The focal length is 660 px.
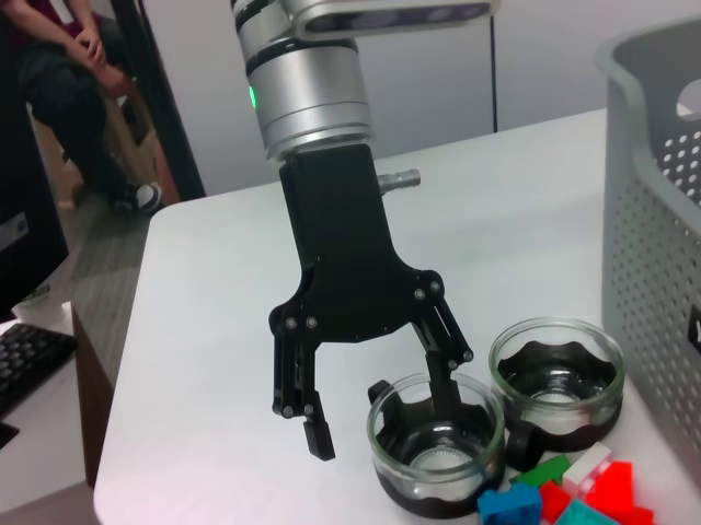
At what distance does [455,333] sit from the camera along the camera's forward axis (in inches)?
12.94

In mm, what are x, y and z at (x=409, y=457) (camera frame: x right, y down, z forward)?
(30, 113, 393)

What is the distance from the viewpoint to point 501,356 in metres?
0.409

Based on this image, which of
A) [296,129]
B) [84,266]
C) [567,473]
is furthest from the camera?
[84,266]

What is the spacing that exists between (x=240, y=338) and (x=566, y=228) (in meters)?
0.290

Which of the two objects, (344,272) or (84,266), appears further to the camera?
(84,266)

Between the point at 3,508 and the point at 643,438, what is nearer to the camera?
the point at 643,438

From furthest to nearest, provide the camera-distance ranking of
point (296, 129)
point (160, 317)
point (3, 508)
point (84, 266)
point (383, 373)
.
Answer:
1. point (84, 266)
2. point (3, 508)
3. point (160, 317)
4. point (383, 373)
5. point (296, 129)

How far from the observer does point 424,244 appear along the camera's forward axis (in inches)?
23.15

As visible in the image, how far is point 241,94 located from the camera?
79.3 cm

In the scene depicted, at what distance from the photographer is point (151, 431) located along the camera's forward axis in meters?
0.462

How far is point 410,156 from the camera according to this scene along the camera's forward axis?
2.397ft

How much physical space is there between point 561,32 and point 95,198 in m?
2.159

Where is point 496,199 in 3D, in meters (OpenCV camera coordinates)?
(0.132, -0.064, 0.628)

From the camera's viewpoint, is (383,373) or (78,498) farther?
(78,498)

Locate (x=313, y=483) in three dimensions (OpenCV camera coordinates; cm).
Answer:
(-2.6, 13.2, 40.4)

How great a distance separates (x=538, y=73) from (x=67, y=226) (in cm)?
203.0

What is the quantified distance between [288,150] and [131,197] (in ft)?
7.447

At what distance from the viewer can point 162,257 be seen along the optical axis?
64.5 centimetres

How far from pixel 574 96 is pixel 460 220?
345mm

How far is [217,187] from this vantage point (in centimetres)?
85.2

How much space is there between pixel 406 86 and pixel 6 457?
0.632 metres

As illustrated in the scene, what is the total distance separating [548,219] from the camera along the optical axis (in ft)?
1.924
